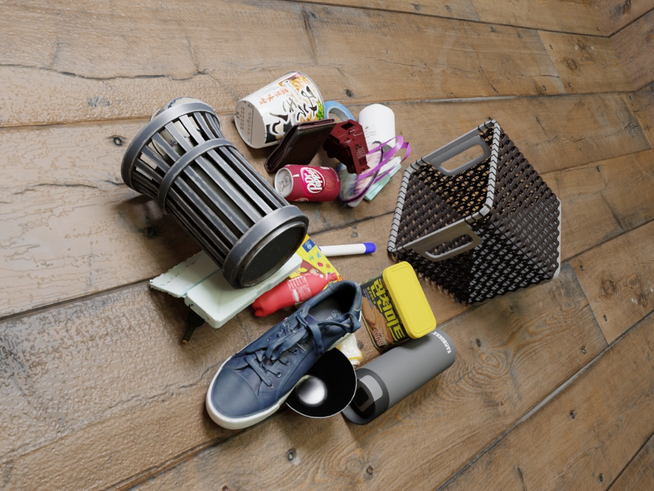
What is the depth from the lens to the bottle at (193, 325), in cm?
91.1
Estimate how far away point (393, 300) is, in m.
1.08
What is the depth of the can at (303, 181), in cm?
112.1
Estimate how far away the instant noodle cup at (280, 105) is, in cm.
110.2
